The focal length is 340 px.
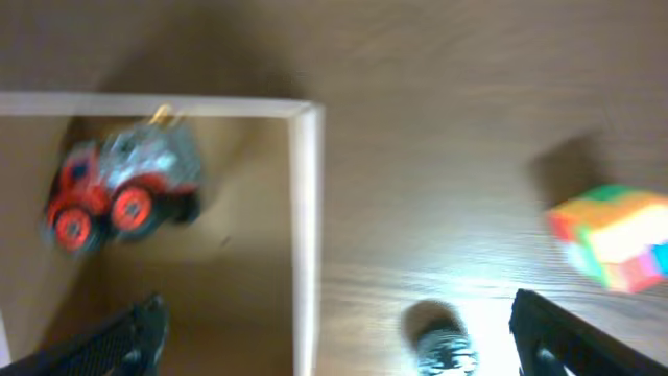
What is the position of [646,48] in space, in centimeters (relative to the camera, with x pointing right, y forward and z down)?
(22.6, 24.1, -9.9)

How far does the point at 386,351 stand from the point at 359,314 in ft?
0.14

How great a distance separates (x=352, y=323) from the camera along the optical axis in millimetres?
291

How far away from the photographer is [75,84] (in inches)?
10.18

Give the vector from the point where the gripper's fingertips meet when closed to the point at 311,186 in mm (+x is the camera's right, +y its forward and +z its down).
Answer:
(-15, 173, -35)

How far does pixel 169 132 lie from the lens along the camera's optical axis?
0.23 metres

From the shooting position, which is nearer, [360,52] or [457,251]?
[360,52]

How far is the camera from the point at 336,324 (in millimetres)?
292

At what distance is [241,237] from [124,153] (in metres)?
0.11

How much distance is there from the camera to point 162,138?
0.22 meters

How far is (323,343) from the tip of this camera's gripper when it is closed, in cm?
22.6

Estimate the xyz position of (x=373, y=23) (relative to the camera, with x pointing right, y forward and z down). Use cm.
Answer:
(3.0, 24.3, -11.8)

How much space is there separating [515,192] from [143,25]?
31.0cm

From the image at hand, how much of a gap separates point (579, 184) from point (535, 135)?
2.12 inches

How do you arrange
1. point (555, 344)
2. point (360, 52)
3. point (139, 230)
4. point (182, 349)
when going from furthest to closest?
point (182, 349) > point (360, 52) > point (139, 230) > point (555, 344)

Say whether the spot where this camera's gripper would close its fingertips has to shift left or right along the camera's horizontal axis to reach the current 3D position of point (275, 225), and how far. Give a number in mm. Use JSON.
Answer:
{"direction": "left", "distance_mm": 45}

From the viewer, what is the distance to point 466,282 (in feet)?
0.92

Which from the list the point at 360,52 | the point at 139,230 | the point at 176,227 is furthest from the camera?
the point at 176,227

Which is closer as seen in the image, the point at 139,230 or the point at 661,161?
the point at 139,230

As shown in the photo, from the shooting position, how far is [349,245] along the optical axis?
27.8 cm

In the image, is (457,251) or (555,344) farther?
(457,251)

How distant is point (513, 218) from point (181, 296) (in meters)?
0.28

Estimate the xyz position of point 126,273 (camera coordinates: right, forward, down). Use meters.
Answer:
(-0.173, 0.284, 0.073)

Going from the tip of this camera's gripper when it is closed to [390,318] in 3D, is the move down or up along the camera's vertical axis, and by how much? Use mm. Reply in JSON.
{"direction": "down", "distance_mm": 78}

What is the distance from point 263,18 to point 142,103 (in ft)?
0.37

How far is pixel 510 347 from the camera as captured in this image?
29.2 cm

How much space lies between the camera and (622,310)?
0.925 feet
